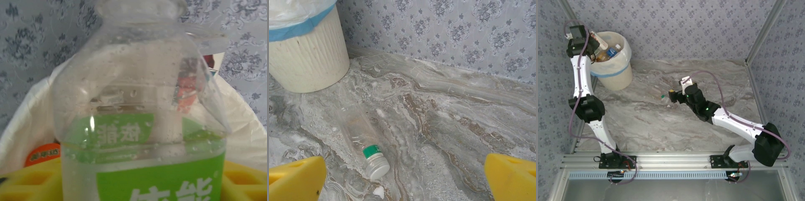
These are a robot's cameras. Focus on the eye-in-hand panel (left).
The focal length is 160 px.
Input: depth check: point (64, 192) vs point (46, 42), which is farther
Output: Point (46, 42)
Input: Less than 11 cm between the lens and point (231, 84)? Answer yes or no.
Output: No
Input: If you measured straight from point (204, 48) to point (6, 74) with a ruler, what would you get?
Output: 23.4 cm
